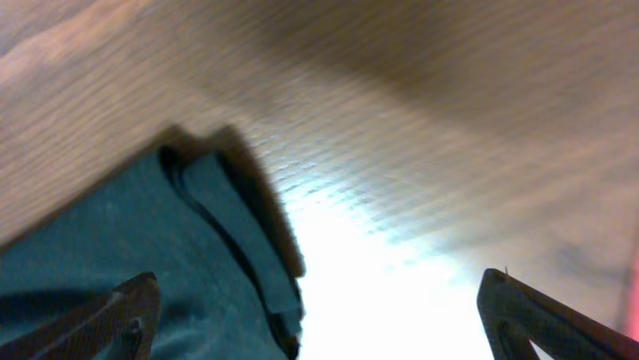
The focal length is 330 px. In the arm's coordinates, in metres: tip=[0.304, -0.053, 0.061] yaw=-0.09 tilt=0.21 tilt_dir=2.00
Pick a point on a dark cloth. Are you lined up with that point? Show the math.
Dark cloth: at (167, 223)
Spot straight below the gripper: (332, 212)
Gap right in the picture ~ -0.088 m
Gap up in the picture ~ -0.009 m
Picture right, in the arm's axes = (cos(yaw), sin(yaw)) = (cos(-0.09), sin(-0.09)) = (0.996, -0.090)
Picture up, in the arm's axes = (-sin(yaw), cos(yaw)) = (0.090, 0.996)
Move = gap right * picture right + gap up * picture up = -0.088 * (0.996, -0.090) + (-0.009) * (0.090, 0.996) = (-0.088, -0.001) m
Target = tip + move = (0.304, -0.053) + (-0.088, -0.001) = (0.216, -0.054) m
Distance to move = sqrt((-0.088)**2 + (-0.001)**2) = 0.088 m
Lined up (within 0.02 m)? 0.088 >= 0.02, so no
